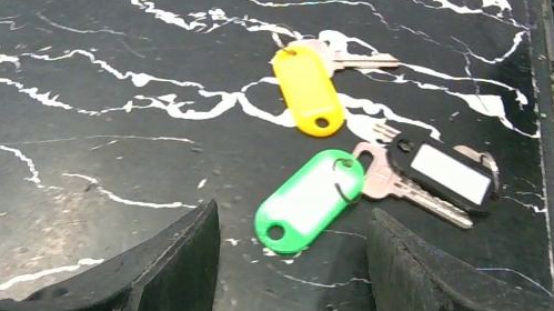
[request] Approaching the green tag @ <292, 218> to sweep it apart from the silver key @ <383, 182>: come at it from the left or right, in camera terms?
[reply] right
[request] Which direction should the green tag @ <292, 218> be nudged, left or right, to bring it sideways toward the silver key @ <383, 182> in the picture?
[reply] right
